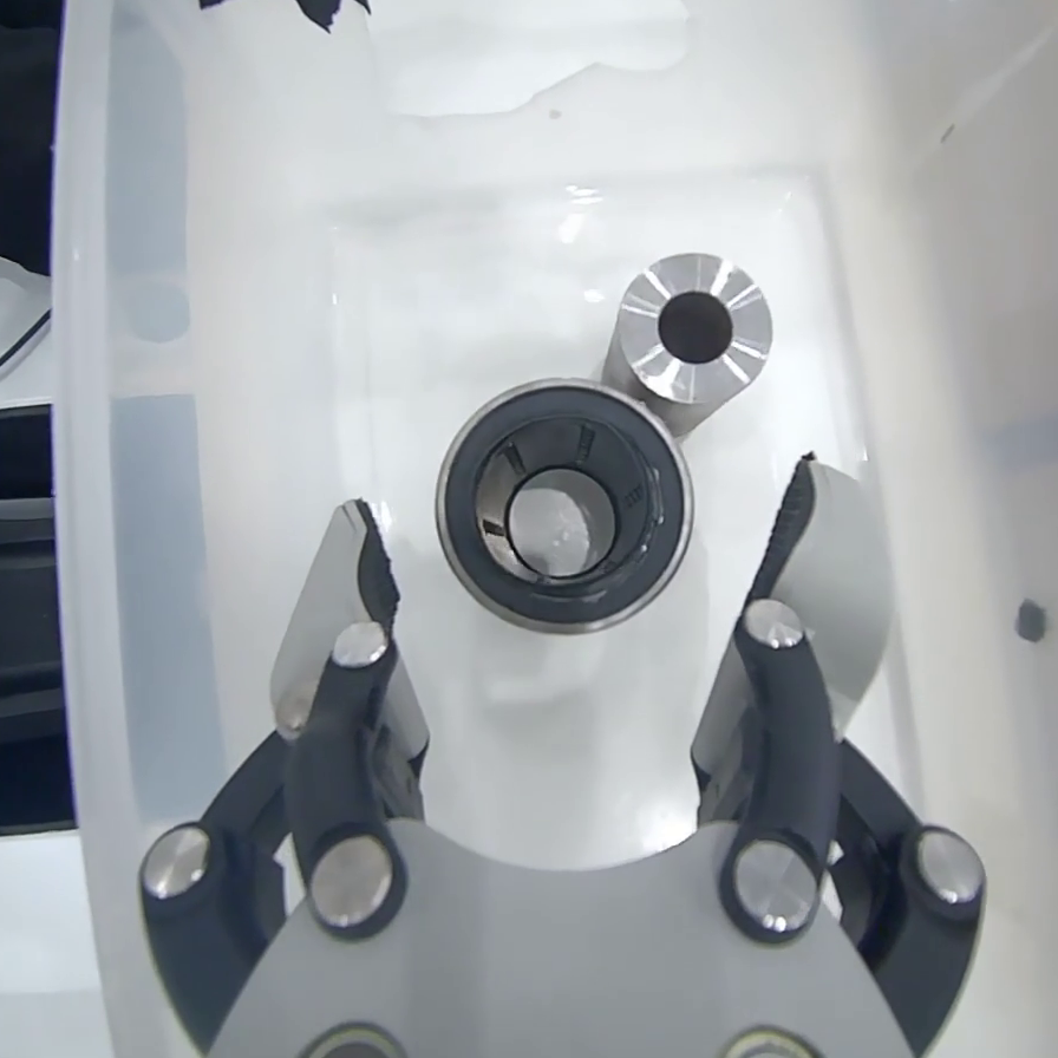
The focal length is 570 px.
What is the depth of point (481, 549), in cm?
11.1
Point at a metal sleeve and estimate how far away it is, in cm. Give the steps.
Pixel: (679, 371)
Opposite edges: (627, 288), (749, 384)
Size in the image = √((749 - 627)² + (384 - 288)²) = 155 px
Actual size ≈ 3.8 cm
Depth = focal length × actual size / size in the image = 570 × 3.8 / 155 = 14.0 cm
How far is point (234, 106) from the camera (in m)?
0.139
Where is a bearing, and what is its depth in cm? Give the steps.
Pixel: (474, 533)
Opposite edges: (437, 498), (691, 514)
Size in the image = √((691 - 437)² + (514 - 498)²) = 255 px
Actual size ≈ 5.0 cm
Depth = focal length × actual size / size in the image = 570 × 5.0 / 255 = 11.2 cm
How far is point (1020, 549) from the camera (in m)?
0.131
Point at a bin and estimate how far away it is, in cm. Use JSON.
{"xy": [974, 309], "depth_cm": 13.9}
